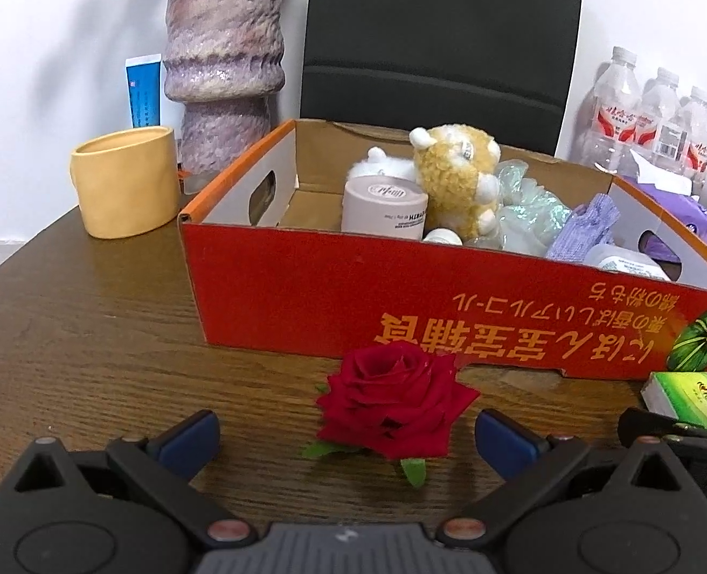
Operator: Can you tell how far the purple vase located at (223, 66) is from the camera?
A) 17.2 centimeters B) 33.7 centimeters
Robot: B) 33.7 centimeters
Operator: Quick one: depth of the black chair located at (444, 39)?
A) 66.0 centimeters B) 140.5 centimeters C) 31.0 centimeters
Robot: C) 31.0 centimeters
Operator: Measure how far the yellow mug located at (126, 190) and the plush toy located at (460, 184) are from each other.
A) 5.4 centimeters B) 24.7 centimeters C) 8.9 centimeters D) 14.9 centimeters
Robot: B) 24.7 centimeters
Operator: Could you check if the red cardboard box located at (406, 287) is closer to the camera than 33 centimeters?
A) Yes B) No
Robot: A) Yes
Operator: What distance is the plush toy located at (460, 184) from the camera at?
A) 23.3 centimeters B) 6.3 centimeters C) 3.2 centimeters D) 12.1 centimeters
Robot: A) 23.3 centimeters
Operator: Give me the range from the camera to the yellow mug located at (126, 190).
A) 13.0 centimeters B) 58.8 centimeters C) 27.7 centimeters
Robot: C) 27.7 centimeters
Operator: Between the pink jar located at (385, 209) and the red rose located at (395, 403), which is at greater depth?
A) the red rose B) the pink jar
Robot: B) the pink jar
